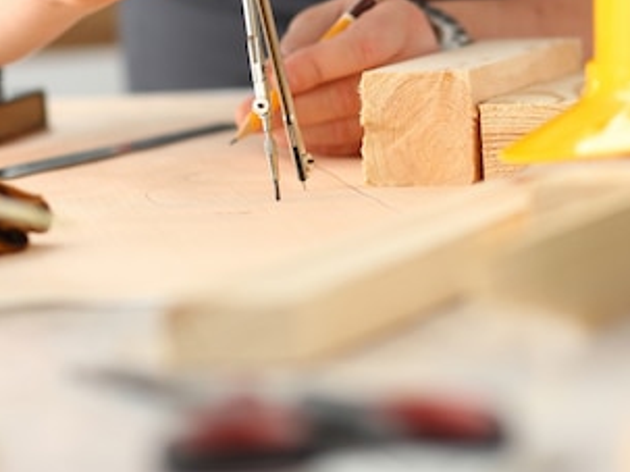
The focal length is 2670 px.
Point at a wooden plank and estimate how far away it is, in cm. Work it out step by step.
Location: (344, 287)
Opposite edges: (169, 358), (527, 200)
Span in the image = √((527 - 169)² + (358 - 200)²) = 391 px
Physical span ≈ 13.8 cm
Distance from the camera = focal length × physical span / span in the image = 2670 × 13.8 / 391 = 94.2 cm
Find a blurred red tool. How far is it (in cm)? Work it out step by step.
Location: (308, 425)
Opposite edges: (100, 375), (504, 429)
Span in the image = √((504 - 100)² + (429 - 375)²) = 408 px
Physical span ≈ 13.1 cm
Distance from the camera = focal length × physical span / span in the image = 2670 × 13.1 / 408 = 85.7 cm
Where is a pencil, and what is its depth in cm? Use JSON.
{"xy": [327, 34], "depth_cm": 139.6}
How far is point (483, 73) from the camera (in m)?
1.281
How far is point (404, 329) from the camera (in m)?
0.958
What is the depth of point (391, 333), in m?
0.955
